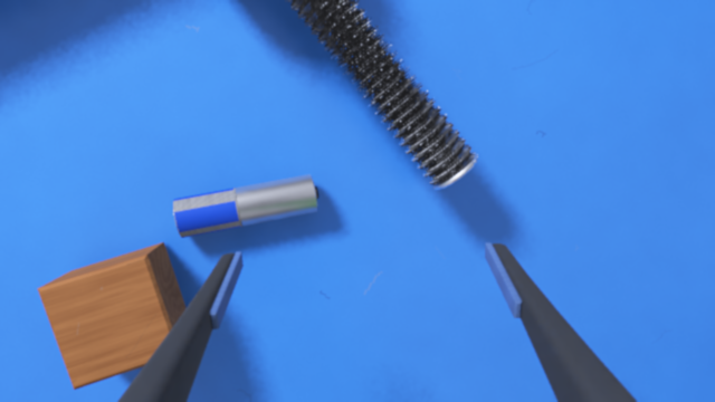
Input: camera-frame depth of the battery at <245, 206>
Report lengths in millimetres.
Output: 201
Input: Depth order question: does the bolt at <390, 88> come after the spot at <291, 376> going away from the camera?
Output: No
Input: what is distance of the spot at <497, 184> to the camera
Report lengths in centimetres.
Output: 23.1
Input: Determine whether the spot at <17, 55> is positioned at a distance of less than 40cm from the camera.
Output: Yes
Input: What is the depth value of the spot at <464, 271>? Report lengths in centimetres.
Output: 23.1
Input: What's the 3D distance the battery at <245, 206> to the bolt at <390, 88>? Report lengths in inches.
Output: 2.6
